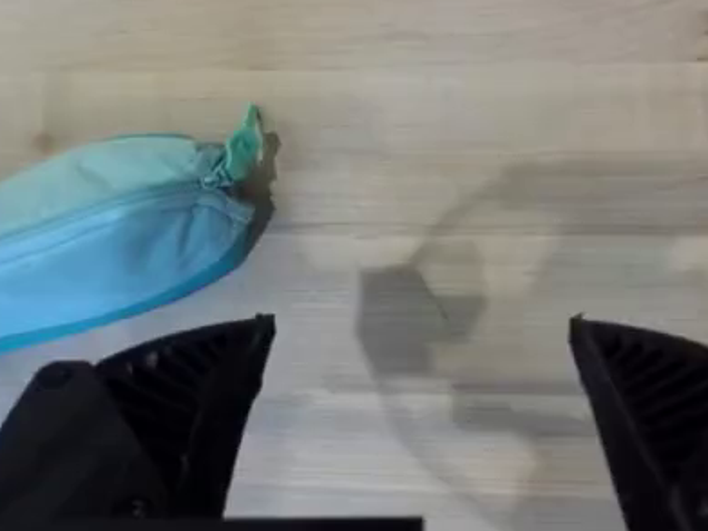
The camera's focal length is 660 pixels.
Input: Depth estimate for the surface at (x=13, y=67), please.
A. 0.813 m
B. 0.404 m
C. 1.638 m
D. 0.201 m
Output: B. 0.404 m
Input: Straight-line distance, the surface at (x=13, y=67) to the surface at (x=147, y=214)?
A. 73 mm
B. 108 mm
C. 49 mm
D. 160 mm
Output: D. 160 mm
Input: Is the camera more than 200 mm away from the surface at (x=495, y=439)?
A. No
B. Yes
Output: B. Yes
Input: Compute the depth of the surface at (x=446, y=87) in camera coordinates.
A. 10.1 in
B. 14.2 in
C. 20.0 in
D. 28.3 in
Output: B. 14.2 in
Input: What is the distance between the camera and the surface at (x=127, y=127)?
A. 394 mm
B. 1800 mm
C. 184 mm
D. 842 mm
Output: A. 394 mm
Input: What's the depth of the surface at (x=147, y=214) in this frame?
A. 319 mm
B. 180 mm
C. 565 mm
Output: A. 319 mm
